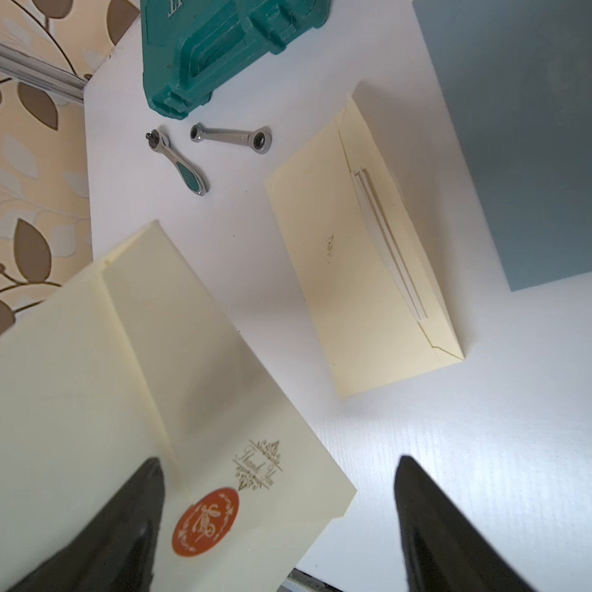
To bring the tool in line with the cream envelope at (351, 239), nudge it right.
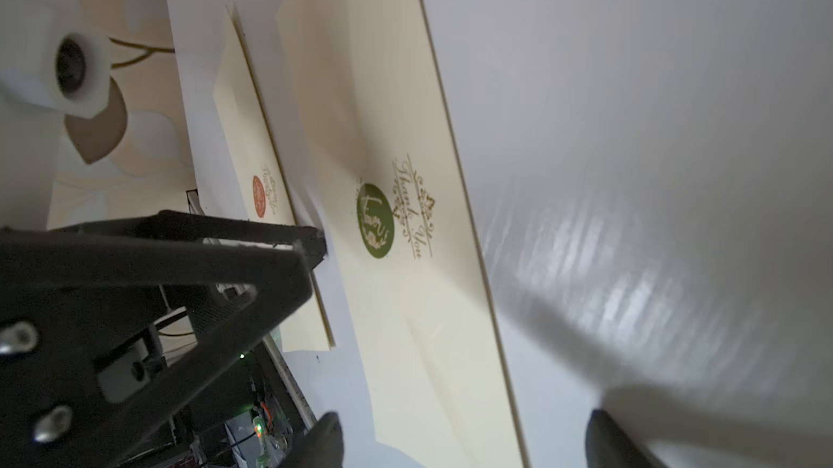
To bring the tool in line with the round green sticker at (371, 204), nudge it left.
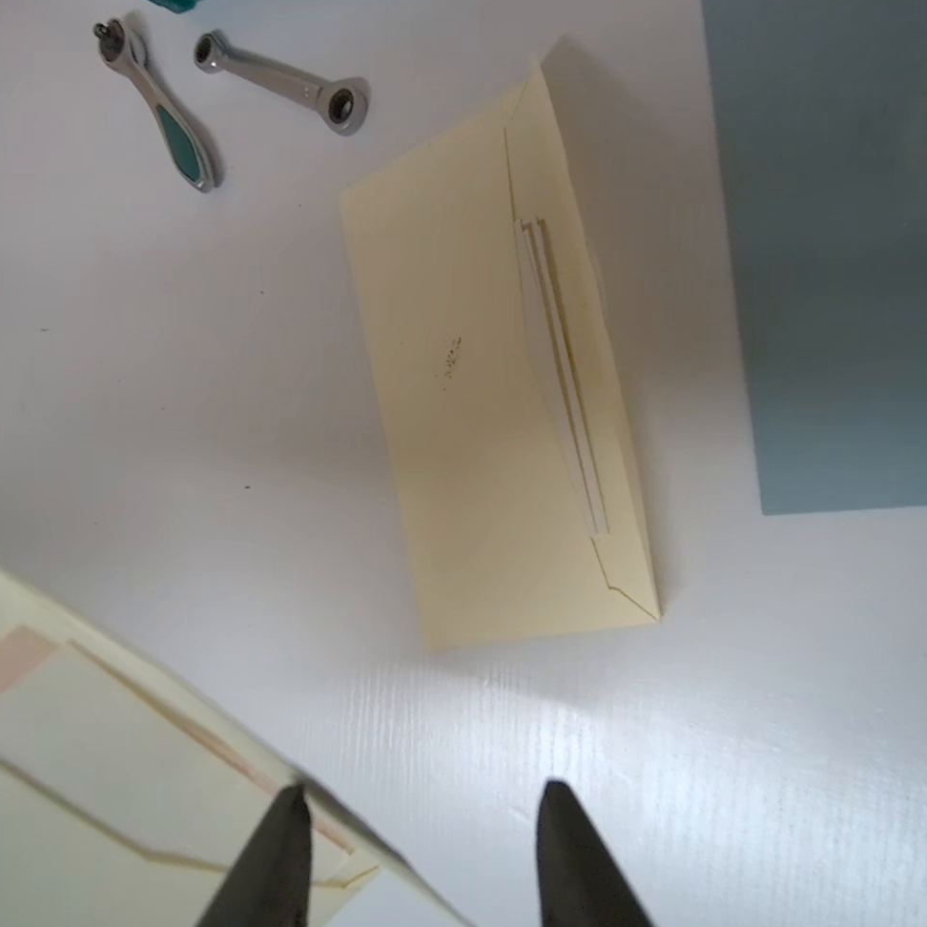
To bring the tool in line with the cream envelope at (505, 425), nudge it right.
